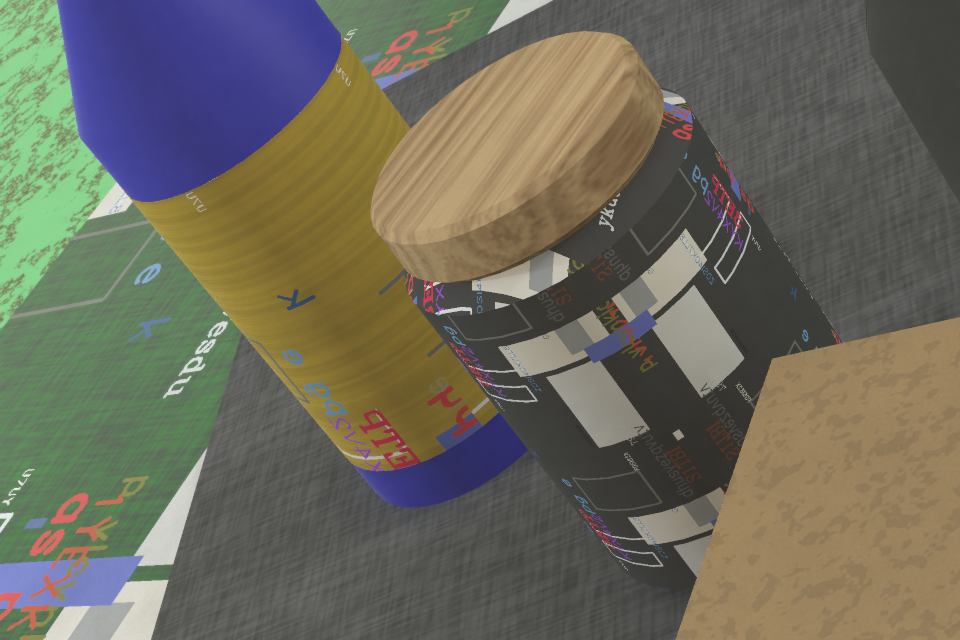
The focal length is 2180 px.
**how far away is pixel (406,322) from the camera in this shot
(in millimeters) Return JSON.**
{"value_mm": 563}

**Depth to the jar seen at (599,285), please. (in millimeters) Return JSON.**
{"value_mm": 447}

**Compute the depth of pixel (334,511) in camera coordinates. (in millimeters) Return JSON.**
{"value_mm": 622}

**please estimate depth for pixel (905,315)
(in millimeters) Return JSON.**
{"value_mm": 537}

